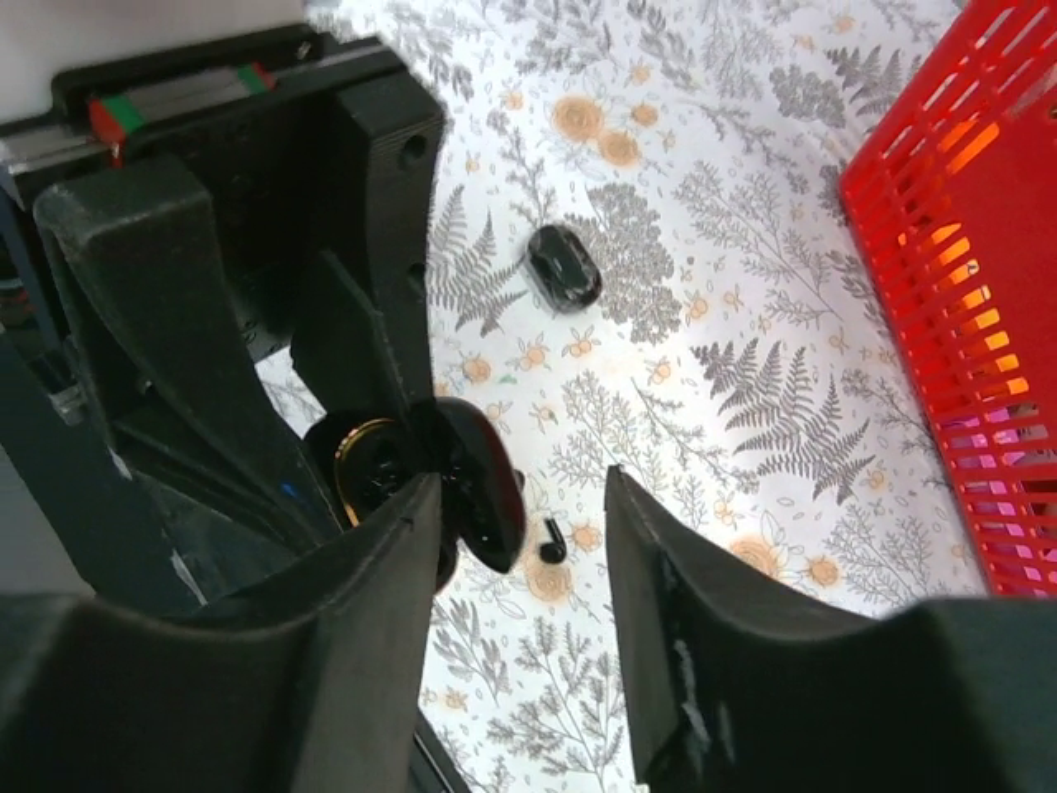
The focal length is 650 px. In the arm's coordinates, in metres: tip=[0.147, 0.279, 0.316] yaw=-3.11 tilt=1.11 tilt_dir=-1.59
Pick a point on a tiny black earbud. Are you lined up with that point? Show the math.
Tiny black earbud: pixel (552, 552)
Going straight down, the gripper lands at: (517, 495)
Offset right in the picture ≈ 0.043 m
Offset up in the picture ≈ -0.010 m
Picture right, in the arm's axes = (cos(yaw), sin(yaw)) = (cos(-3.11), sin(-3.11)) = (-1.000, -0.032)
Picture up, in the arm's axes = (-sin(yaw), cos(yaw)) = (0.032, -1.000)
Move = offset right × picture right + offset up × picture up = 0.043 × (-1.000, -0.032) + (-0.010) × (0.032, -1.000) = (-0.043, 0.009) m
New position = tip + move = (0.147, 0.279) + (-0.043, 0.009) = (0.104, 0.288) m
Length of the move = √((-0.043)² + 0.009²) = 0.044 m
Lined up (within 0.02 m)? 0.044 ≥ 0.02, so no
